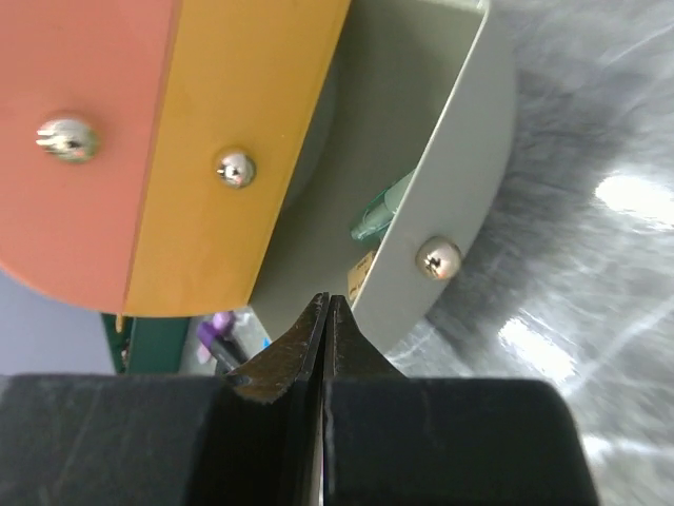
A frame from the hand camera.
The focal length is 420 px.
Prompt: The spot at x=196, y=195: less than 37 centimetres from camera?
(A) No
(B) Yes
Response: B

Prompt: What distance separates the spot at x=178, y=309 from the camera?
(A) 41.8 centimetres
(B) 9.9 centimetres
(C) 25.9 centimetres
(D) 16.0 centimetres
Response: C

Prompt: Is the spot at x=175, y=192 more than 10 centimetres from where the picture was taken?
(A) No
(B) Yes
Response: B

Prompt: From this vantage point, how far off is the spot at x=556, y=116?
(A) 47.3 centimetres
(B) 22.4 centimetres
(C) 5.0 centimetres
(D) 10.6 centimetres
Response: B

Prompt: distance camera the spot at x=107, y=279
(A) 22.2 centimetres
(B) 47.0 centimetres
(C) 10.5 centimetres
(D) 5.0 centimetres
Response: A

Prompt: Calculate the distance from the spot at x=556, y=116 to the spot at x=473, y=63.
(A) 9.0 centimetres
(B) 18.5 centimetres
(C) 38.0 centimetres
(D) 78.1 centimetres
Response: A

